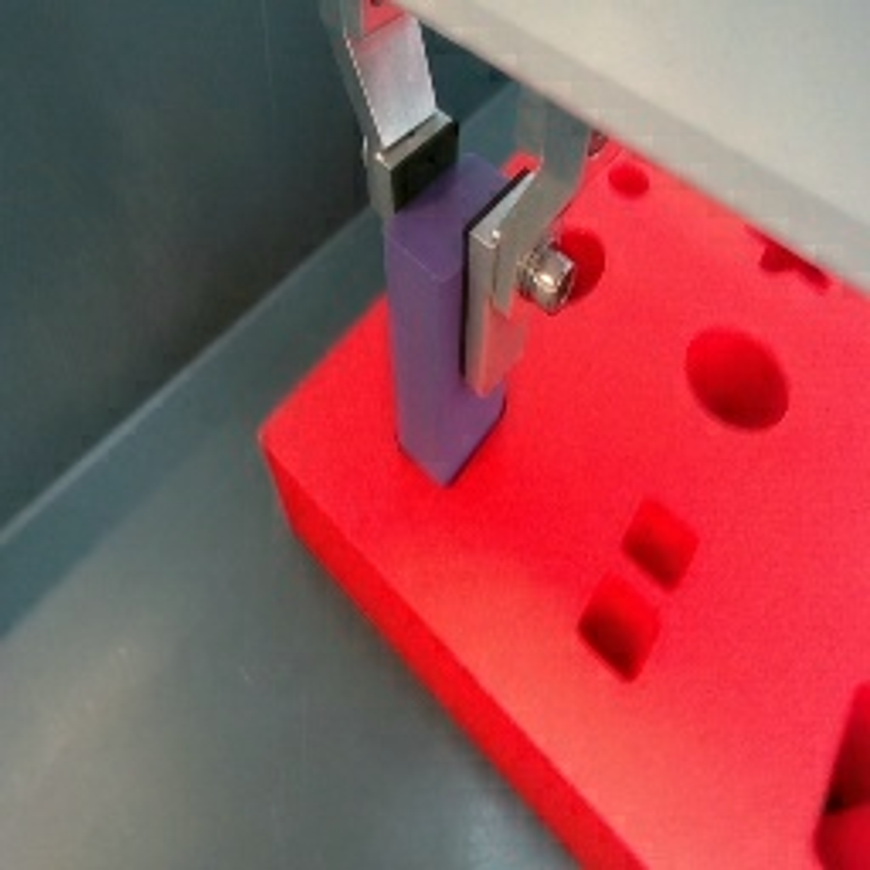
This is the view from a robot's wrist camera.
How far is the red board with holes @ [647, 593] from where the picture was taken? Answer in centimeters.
15 cm
